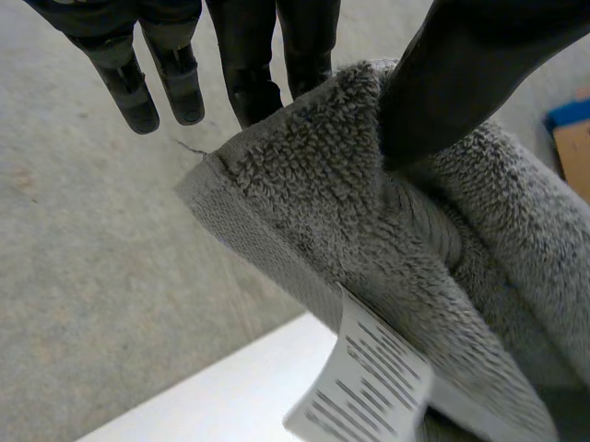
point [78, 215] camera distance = 58.5 cm
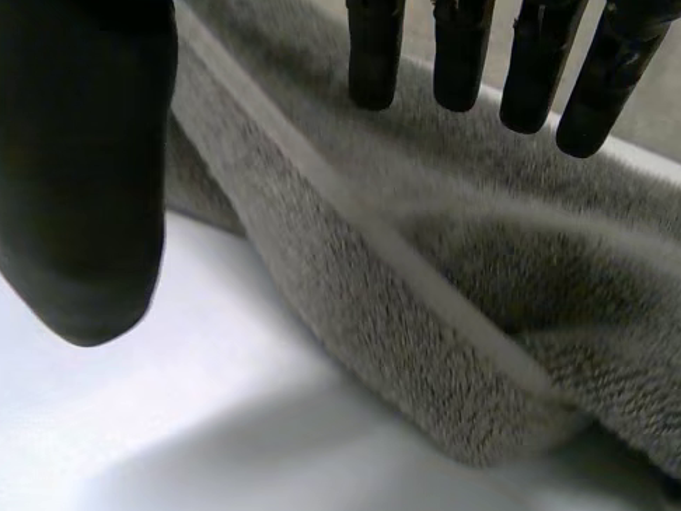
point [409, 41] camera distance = 77.7 cm
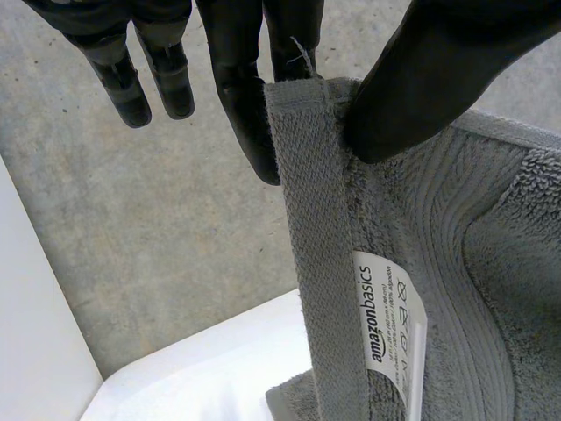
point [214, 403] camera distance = 38.7 cm
